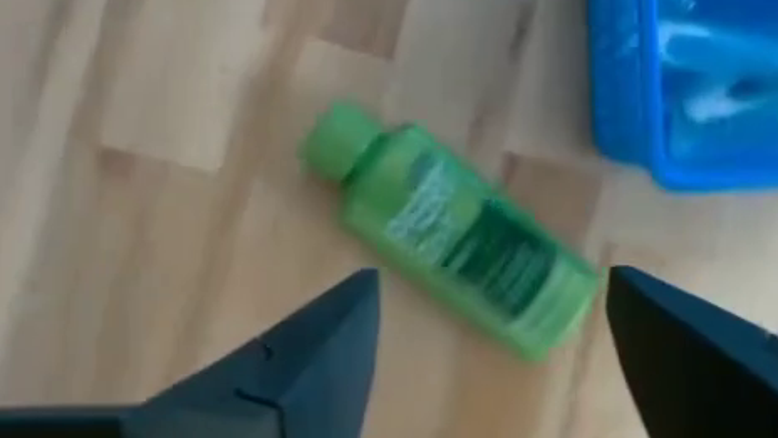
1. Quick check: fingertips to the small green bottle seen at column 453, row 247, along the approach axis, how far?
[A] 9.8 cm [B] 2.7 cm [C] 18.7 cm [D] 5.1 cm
[D] 5.1 cm
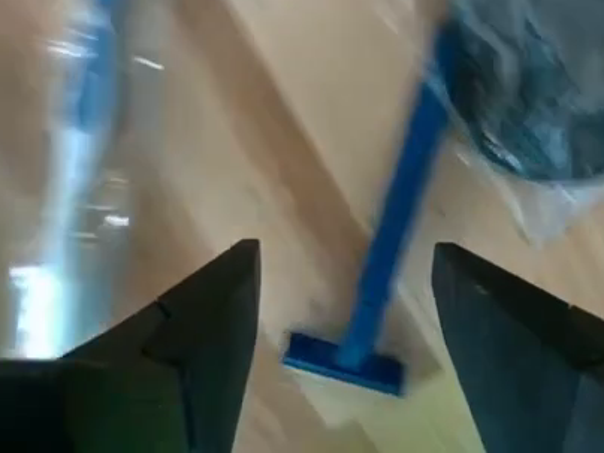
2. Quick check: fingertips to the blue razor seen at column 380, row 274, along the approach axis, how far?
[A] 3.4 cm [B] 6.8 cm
[A] 3.4 cm
